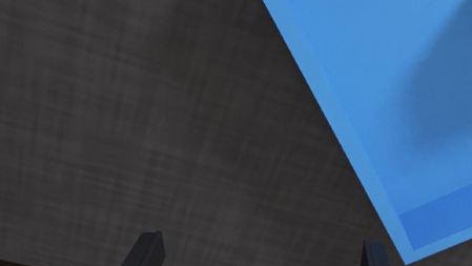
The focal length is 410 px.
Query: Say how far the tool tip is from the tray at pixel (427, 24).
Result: 11.7 centimetres.
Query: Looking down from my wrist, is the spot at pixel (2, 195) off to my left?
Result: Yes.
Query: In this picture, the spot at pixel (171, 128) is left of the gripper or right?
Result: Left.
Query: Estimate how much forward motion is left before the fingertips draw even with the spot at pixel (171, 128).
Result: 8.0 centimetres.
